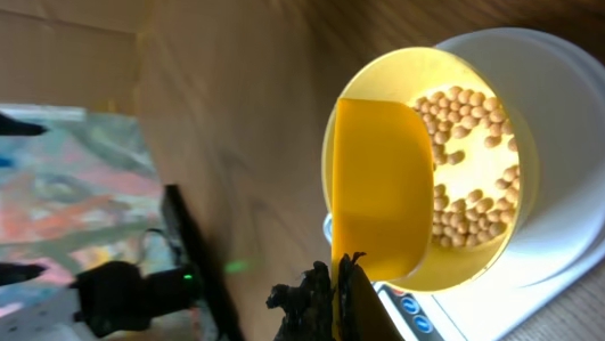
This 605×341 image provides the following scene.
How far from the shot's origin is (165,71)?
720 mm

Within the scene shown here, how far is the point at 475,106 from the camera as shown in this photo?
0.184 meters

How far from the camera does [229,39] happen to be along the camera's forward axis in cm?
50.5

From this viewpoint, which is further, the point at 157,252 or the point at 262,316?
the point at 157,252

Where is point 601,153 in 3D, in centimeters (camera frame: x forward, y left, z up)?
(14.9, -12.8, 0.7)

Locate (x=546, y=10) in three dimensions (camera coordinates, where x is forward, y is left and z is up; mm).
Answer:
(196, -136, 89)

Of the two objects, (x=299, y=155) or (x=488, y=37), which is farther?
(x=299, y=155)

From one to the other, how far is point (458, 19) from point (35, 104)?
3.023 feet

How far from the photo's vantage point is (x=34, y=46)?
76.6cm

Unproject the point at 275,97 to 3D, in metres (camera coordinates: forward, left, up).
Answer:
(0.419, 0.030, 0.082)

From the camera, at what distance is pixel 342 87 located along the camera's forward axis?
1.084 feet

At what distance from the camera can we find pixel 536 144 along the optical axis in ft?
0.545

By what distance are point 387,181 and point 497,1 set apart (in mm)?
175

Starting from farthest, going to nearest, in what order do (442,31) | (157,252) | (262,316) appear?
(157,252)
(262,316)
(442,31)

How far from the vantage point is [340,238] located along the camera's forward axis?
0.111m

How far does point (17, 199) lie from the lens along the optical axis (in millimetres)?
975

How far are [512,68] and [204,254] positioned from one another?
519 mm

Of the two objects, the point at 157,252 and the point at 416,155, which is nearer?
the point at 416,155

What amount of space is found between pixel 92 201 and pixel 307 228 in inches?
36.79

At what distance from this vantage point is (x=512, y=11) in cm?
21.1

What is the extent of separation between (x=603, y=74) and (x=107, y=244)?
134.2 centimetres

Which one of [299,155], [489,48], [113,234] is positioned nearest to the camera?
[489,48]

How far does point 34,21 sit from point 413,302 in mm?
857
